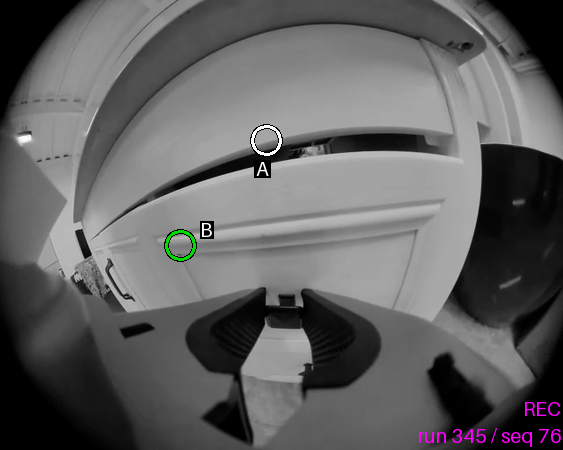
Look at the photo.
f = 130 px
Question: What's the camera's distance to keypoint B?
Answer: 8.6 centimeters.

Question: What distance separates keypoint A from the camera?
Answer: 6.7 centimeters.

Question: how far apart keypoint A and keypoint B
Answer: 9.5 centimeters.

